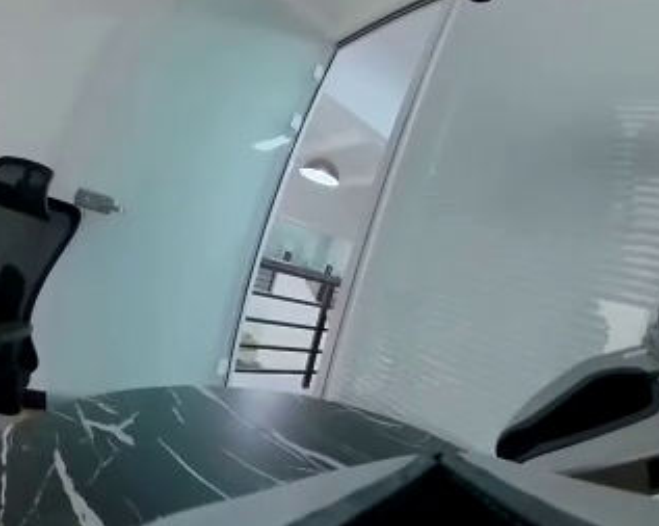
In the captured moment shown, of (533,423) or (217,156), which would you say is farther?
(217,156)

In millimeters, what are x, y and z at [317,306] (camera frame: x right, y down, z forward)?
(-106, 346, 2565)

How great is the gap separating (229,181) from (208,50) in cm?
70.3

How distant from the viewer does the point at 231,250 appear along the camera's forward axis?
1.848 meters

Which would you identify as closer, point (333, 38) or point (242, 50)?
point (242, 50)

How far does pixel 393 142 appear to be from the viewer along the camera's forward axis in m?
1.072

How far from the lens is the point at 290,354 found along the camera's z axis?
2521mm

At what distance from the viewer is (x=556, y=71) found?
648 millimetres

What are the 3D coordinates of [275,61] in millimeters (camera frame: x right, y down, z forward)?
(-369, -1162, 1781)

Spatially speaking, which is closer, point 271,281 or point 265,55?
point 265,55

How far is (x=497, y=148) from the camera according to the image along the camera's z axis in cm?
73.8

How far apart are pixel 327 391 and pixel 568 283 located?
81.4cm

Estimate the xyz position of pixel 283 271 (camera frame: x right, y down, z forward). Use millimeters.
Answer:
(-334, 58, 2383)

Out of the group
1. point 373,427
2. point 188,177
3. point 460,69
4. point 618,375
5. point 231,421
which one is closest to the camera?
point 618,375

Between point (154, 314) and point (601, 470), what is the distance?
1885mm

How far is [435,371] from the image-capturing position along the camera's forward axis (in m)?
0.720

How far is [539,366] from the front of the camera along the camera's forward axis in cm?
51.8

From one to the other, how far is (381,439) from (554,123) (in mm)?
848

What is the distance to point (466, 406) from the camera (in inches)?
24.70

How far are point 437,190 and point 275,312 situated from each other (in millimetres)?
1816

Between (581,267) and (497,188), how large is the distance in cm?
30.3

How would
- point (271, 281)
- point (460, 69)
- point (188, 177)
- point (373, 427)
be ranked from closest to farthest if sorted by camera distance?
point (373, 427) < point (460, 69) < point (188, 177) < point (271, 281)

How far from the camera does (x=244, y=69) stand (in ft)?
5.578
